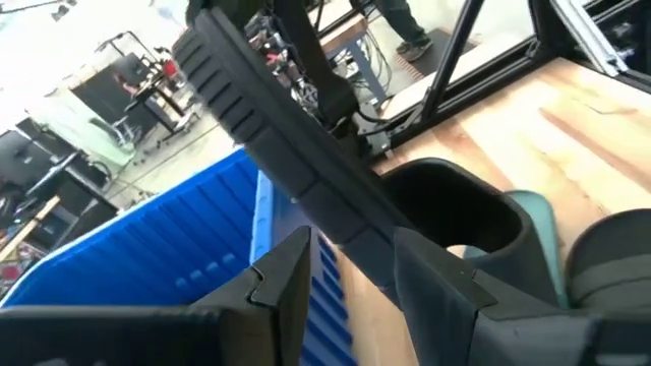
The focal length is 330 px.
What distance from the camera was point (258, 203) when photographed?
11.90 inches

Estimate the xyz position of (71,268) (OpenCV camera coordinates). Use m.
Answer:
(-0.378, 0.122, 0.481)

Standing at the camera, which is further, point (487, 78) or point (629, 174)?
point (487, 78)

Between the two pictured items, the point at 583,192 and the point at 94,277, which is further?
the point at 94,277

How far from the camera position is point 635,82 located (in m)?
0.41

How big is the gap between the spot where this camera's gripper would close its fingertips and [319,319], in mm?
245

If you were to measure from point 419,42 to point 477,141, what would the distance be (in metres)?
2.50

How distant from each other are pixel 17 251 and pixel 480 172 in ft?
9.91

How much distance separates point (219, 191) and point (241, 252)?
116 mm

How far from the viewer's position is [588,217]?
331 mm

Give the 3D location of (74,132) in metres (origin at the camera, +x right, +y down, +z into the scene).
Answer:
(-3.423, -0.722, 4.410)

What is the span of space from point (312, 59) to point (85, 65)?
541.4 cm

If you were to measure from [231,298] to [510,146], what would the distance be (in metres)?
0.48

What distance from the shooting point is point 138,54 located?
15.804 feet

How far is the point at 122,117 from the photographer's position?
4.80 m

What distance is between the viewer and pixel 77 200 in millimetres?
2783

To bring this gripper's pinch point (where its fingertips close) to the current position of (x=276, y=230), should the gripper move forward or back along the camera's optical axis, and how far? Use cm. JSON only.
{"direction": "forward", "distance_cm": 16.5}

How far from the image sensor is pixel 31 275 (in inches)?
18.53

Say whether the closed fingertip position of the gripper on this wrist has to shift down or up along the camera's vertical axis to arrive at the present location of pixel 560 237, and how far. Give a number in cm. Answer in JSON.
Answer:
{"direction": "down", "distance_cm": 3.3}

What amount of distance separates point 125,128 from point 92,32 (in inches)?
52.99

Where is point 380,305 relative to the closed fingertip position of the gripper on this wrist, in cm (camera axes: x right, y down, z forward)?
(5.4, 12.4, 28.5)

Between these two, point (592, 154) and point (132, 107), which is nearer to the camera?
point (592, 154)

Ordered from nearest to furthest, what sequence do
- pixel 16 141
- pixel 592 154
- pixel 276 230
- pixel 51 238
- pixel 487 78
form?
pixel 276 230, pixel 592 154, pixel 487 78, pixel 51 238, pixel 16 141

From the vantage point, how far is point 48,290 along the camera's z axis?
481 millimetres

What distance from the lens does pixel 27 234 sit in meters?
2.33

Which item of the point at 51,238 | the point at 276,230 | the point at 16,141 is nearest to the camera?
the point at 276,230

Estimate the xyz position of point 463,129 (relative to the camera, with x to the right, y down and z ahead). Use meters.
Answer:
(0.219, -0.091, 0.531)
